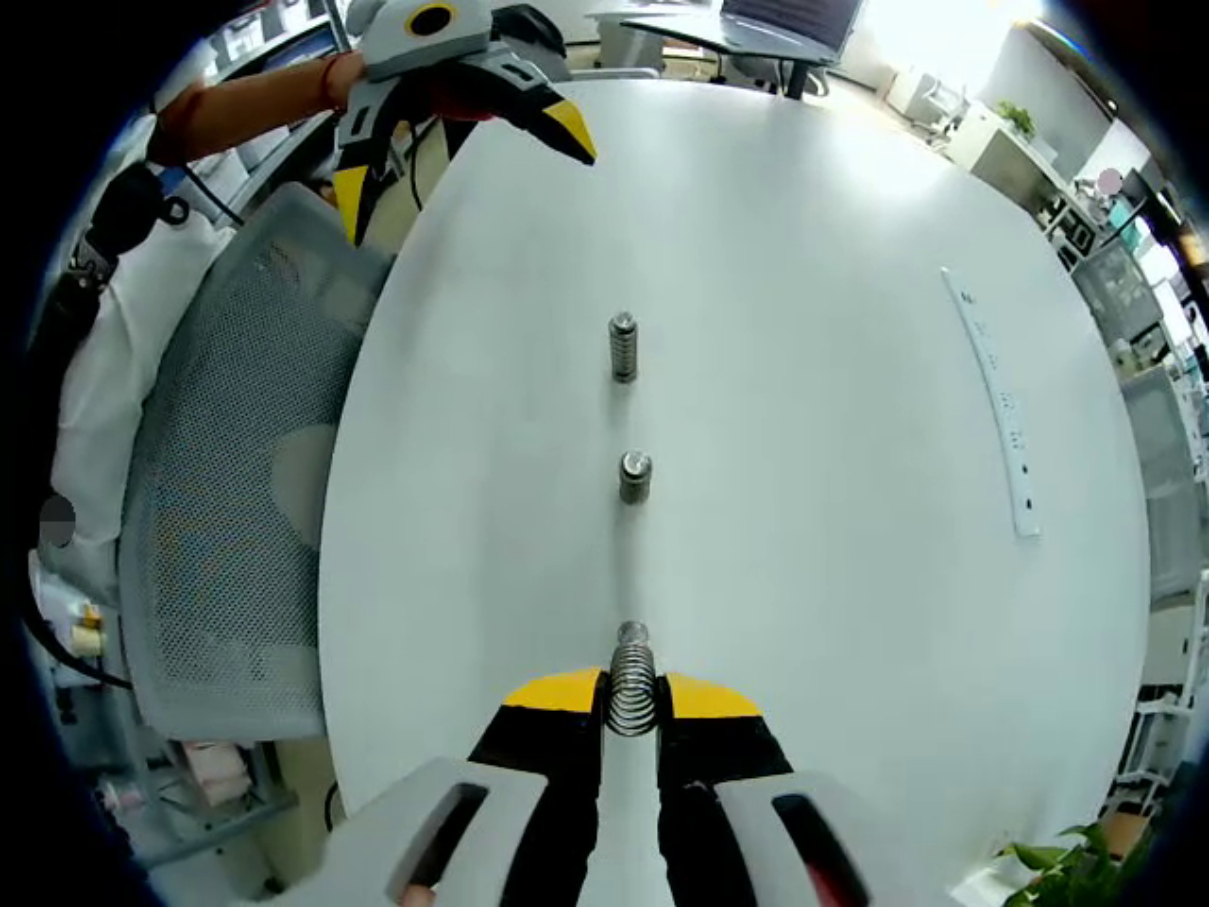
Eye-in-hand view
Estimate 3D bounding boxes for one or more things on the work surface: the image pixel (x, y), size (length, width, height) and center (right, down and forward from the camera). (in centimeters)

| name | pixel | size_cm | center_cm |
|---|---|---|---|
| metal screw | [635, 467] | [1.5, 1.3, 5.9] | [1.6, 1.5, 20.7] |
| metal screw | [622, 329] | [1.4, 1.2, 5.8] | [1.1, -6.0, 23.2] |

